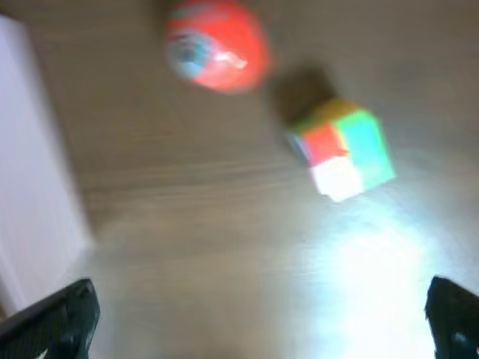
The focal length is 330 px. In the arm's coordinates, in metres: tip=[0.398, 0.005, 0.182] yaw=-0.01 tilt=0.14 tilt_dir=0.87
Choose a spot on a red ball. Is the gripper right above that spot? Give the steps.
Red ball: pixel (219, 49)
Spot straight below the gripper: (235, 147)
Error right in the image ≈ -0.011 m
Error up in the image ≈ 0.075 m
Image right, in the arm's axes = (cos(yaw), sin(yaw)) = (cos(-0.01), sin(-0.01)) = (1.000, -0.010)
Image up, in the arm's axes = (-sin(yaw), cos(yaw)) = (0.010, 1.000)
Move = error right × image right + error up × image up = -0.011 × (1.000, -0.010) + 0.075 × (0.010, 1.000) = (-0.010, 0.075) m
Goal = tip + move = (0.398, 0.005) + (-0.010, 0.075) = (0.388, 0.080) m
Length of the move = √((-0.010)² + 0.075²) = 0.076 m
Lined up (within 0.02 m)? 0.076 ≥ 0.02, so no
